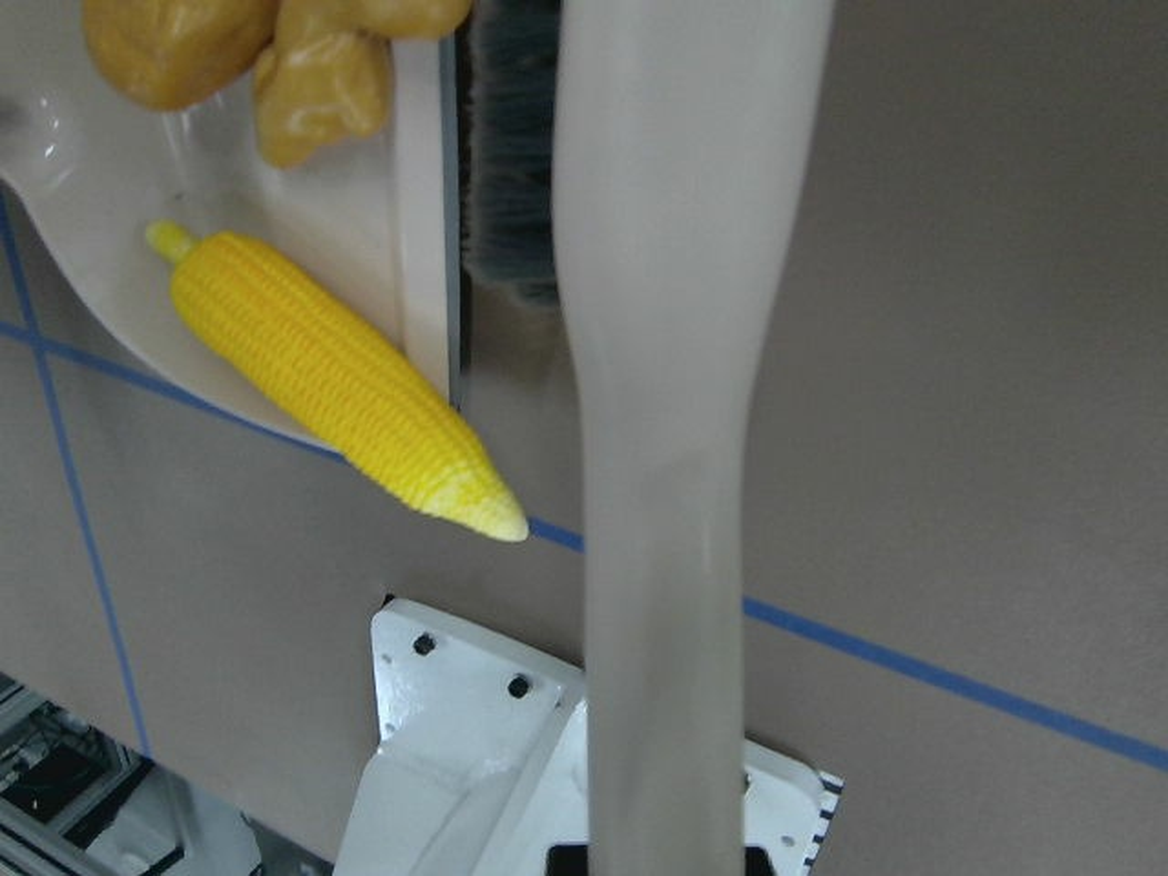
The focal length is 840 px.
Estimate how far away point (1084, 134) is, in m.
0.24
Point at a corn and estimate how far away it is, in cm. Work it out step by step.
Location: (314, 356)
Edges: (304, 424), (376, 332)
Span in pixels = sqrt((376 - 304)**2 + (424 - 332)**2) = 117 px
Physical span ~ 4.7 cm
Depth = focal length * physical span / span in pixels = 840 * 4.7 / 117 = 33.7 cm
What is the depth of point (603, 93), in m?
0.09
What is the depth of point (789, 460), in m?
0.33
